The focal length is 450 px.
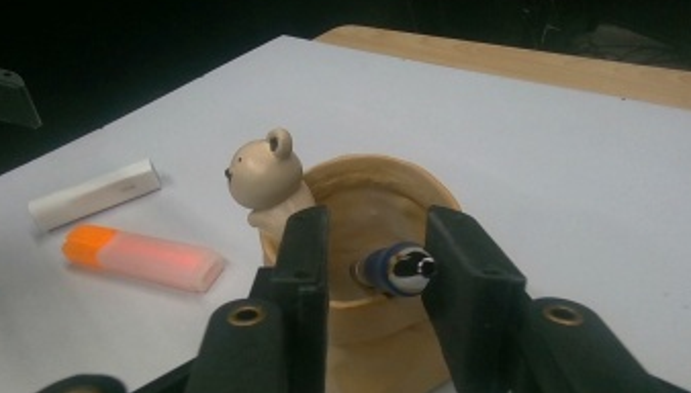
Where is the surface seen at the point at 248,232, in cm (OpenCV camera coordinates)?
(-6.2, 2.3, 27.9)

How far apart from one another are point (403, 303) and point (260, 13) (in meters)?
1.24

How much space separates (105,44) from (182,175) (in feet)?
2.41

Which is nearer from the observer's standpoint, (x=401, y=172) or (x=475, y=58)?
(x=401, y=172)

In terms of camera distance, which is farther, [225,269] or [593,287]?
[225,269]

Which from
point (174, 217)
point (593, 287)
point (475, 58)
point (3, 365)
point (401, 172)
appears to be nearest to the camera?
point (401, 172)

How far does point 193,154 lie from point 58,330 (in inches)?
6.95

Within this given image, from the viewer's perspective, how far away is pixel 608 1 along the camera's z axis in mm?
1790

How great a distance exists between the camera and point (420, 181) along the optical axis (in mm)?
168

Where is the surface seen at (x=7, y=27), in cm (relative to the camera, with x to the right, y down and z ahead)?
(-59.6, -29.7, 76.8)

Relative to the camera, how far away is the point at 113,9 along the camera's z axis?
2.988 feet

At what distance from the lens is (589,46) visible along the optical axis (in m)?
1.91

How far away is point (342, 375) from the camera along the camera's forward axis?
0.15m

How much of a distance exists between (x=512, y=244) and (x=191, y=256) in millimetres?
175

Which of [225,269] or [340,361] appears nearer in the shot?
[340,361]

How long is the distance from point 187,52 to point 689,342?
3.640ft

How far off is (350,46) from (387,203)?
41.6 centimetres

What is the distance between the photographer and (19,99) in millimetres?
205

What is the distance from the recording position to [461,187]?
0.28m

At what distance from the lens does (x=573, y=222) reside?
0.24 metres

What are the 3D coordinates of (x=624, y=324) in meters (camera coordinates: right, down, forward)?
(0.117, 0.054, 0.187)

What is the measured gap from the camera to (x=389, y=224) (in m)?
0.19

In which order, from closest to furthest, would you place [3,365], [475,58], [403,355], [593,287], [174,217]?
[403,355] → [593,287] → [3,365] → [174,217] → [475,58]
